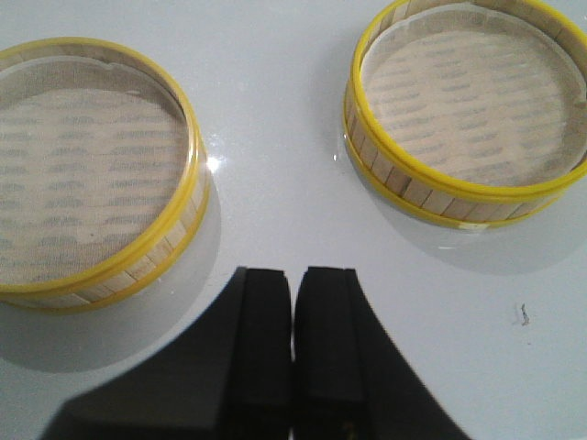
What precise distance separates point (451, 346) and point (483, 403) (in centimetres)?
4.5

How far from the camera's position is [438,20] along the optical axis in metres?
0.442

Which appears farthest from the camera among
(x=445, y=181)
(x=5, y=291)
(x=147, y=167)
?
(x=147, y=167)

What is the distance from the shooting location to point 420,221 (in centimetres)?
39.7

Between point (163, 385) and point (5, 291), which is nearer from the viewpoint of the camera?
point (163, 385)

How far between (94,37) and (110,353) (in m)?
0.321

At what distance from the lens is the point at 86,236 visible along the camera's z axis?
1.153 ft

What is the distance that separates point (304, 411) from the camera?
0.238 ft

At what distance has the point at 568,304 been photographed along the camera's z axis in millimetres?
369

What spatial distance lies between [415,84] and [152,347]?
32.1cm

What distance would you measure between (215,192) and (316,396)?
0.340 metres

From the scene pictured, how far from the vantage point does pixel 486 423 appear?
332 mm

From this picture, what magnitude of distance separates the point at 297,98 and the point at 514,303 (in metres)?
0.267

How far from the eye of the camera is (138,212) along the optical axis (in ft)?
1.185

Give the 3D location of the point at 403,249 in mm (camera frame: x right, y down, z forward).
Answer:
(93, 43, 385)

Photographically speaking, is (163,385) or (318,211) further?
(318,211)

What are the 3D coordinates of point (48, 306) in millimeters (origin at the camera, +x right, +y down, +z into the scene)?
(-177, 77, 326)

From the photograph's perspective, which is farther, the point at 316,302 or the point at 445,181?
the point at 445,181

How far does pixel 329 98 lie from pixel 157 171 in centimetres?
18.3

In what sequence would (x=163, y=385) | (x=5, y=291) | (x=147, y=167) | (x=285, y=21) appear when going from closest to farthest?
(x=163, y=385) → (x=5, y=291) → (x=147, y=167) → (x=285, y=21)

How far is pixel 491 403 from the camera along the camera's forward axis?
1.106 ft

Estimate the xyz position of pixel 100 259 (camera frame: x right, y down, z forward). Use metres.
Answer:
(-0.147, 0.046, 0.344)

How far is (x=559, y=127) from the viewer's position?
39.7cm
